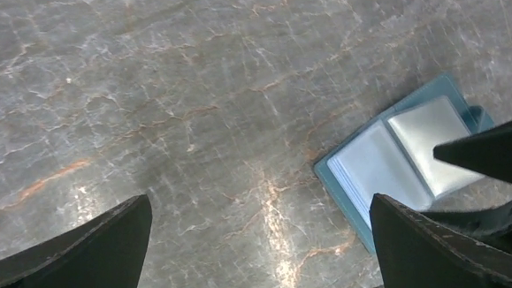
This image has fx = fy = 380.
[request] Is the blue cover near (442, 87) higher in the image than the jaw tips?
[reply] yes
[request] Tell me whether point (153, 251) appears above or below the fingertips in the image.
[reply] below
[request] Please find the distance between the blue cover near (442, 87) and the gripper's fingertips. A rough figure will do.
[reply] 27 cm
